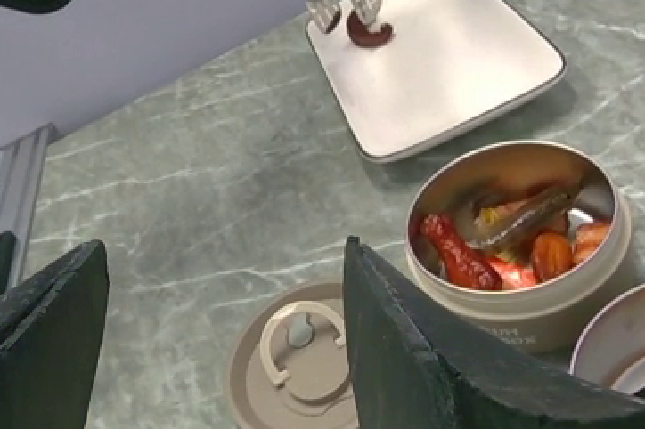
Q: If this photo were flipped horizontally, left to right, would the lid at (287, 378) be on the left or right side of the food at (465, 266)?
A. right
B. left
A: A.
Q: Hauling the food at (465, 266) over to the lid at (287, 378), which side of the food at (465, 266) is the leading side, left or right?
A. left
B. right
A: A.
